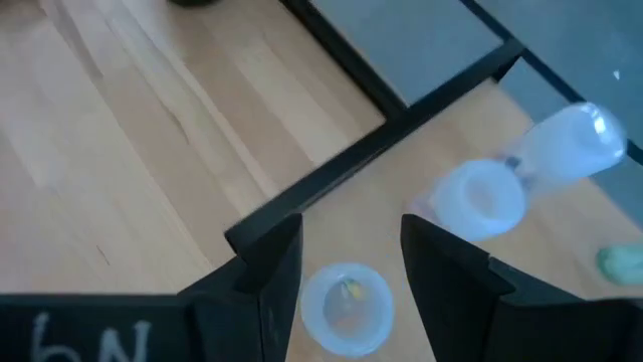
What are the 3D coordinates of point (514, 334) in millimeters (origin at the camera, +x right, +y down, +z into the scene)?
(33, 27, 55)

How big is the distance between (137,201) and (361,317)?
0.940 ft

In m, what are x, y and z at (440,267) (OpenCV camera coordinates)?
(0.030, 0.022, 0.080)

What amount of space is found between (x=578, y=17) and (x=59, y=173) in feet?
7.368

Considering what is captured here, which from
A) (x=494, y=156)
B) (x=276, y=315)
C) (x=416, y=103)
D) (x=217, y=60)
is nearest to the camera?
(x=276, y=315)

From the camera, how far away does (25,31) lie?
37.0 cm

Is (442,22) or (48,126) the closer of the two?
(48,126)

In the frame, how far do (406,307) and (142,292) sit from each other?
0.803 feet

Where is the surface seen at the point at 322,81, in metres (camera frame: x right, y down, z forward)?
(0.002, -0.113, 0.381)

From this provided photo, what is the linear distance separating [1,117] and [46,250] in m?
0.157

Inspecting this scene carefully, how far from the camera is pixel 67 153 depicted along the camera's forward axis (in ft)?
1.077

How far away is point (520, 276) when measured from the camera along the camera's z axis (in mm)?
68

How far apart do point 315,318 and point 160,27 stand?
40.7 centimetres

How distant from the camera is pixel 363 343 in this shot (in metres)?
0.109

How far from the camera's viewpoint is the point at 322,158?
35.0 cm

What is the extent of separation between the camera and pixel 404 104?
0.360m

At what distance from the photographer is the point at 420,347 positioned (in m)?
0.164

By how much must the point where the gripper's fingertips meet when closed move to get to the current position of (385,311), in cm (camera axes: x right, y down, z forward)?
(1.2, 2.8, 0.3)

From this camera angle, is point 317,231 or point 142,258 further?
point 142,258

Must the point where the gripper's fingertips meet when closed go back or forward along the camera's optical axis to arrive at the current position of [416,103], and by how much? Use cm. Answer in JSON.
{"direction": "forward", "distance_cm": 6.4}

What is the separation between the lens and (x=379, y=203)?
187mm

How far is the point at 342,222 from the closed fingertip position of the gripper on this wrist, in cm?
7.2

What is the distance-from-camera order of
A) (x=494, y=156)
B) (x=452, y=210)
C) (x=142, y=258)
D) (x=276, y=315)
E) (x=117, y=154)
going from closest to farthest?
1. (x=276, y=315)
2. (x=452, y=210)
3. (x=494, y=156)
4. (x=142, y=258)
5. (x=117, y=154)

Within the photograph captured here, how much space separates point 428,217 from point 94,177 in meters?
0.321

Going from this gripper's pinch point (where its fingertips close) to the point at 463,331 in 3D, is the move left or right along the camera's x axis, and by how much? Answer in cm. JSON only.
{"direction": "right", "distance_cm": 2.1}

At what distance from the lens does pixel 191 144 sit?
34.3 cm
